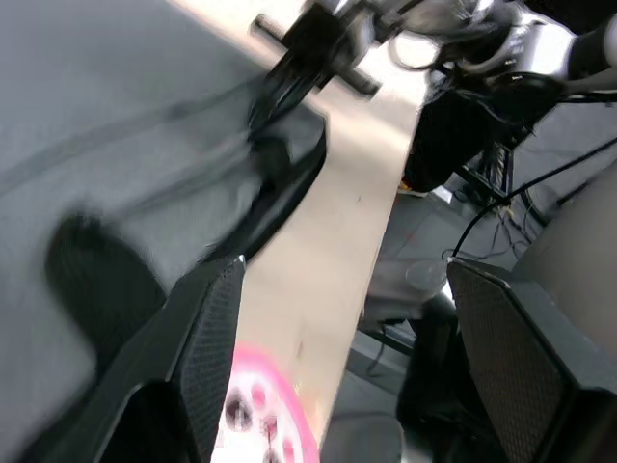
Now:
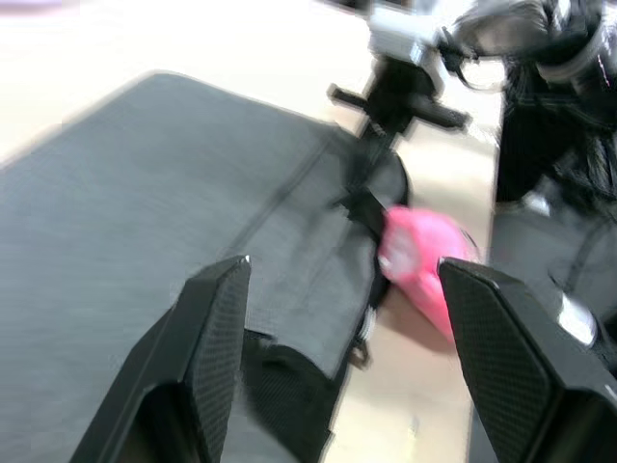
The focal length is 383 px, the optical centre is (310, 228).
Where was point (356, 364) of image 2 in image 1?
hidden
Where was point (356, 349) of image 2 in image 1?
hidden
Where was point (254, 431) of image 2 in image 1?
hidden
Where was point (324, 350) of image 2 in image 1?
hidden
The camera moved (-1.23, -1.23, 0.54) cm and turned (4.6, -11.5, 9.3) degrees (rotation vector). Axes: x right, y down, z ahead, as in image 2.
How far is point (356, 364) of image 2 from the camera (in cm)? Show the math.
Match in image 1: hidden, so can't triangulate
Depth ≈ 21.7 cm
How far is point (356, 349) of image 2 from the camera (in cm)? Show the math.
Match in image 1: hidden, so can't triangulate
Depth ≈ 22.2 cm
